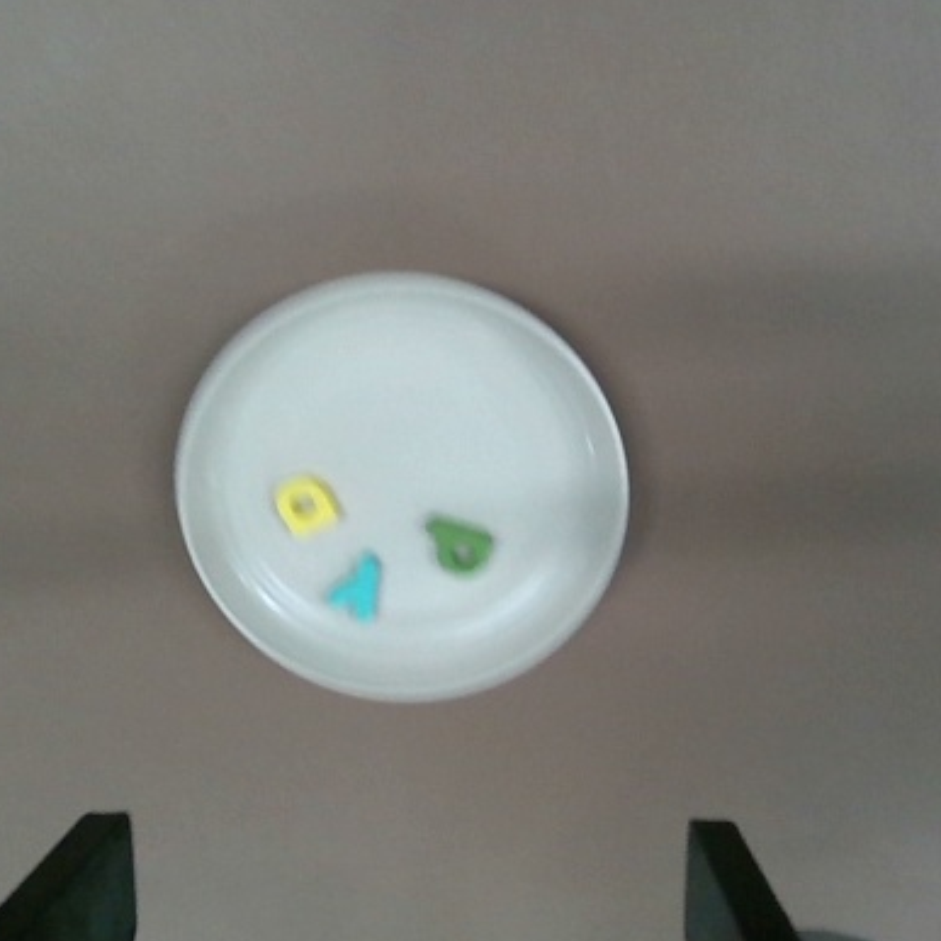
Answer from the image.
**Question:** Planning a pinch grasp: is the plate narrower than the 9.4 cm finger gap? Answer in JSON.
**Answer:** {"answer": false}

